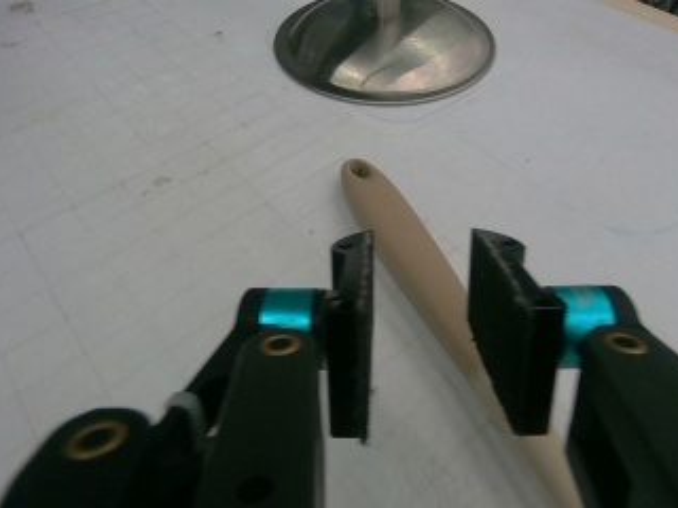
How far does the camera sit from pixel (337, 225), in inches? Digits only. 8.4
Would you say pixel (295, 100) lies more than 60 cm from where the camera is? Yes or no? No
